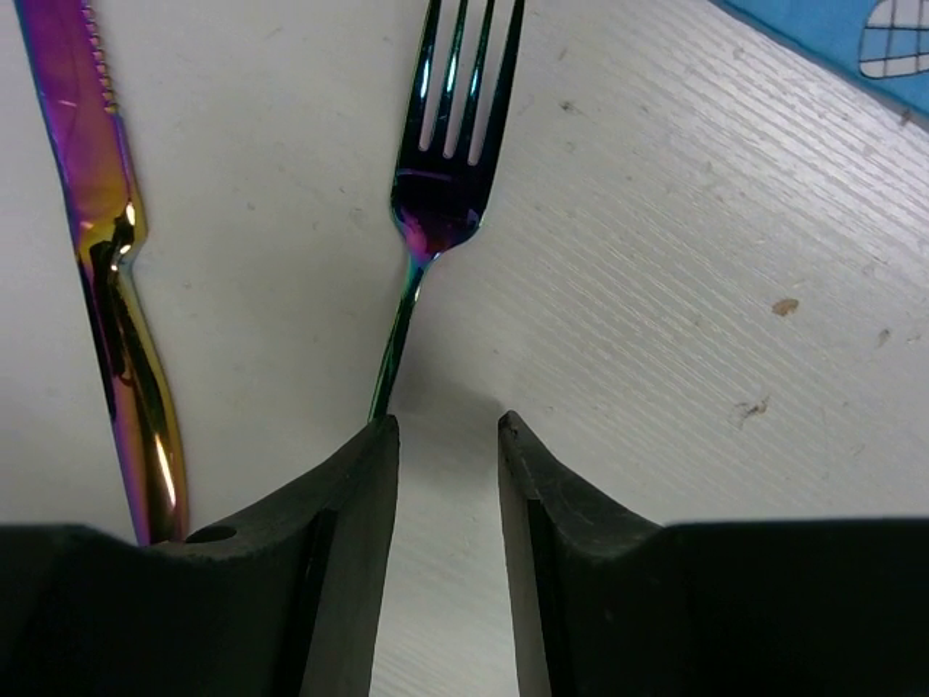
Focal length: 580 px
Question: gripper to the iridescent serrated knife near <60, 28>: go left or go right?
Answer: My answer: left.

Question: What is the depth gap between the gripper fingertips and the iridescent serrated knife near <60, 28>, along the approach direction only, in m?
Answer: It's 0.066 m.

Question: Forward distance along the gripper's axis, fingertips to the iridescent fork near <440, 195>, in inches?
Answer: Roughly 1.4 in ahead of the tips.

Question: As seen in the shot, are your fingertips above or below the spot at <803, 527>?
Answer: The fingertips appear above the spot at <803, 527> in the shot.

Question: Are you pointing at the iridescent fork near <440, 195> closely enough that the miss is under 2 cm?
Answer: nope

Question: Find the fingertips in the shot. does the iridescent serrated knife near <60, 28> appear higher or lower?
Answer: The iridescent serrated knife near <60, 28> is higher in the shot.

